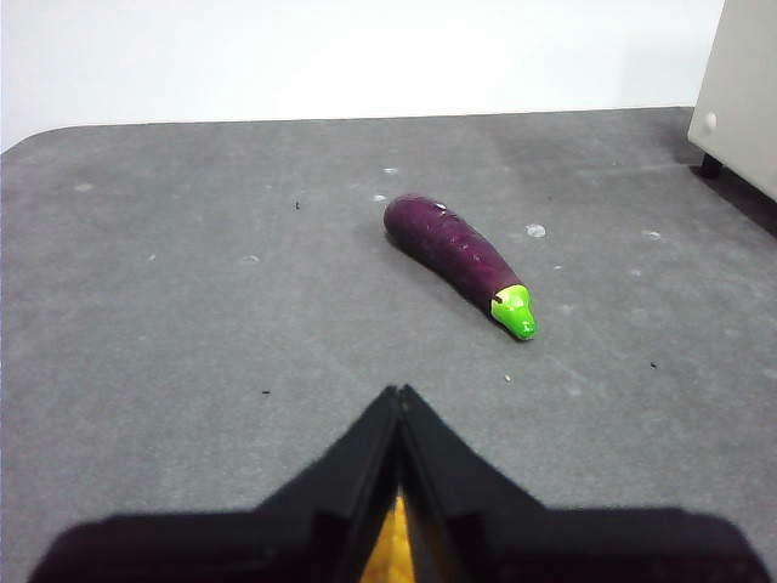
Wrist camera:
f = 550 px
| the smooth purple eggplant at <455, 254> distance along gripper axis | 24.8 cm |
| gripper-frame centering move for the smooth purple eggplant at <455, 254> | 3.8 cm right, then 3.4 cm down |
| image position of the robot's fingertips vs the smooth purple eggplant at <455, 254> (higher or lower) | lower |
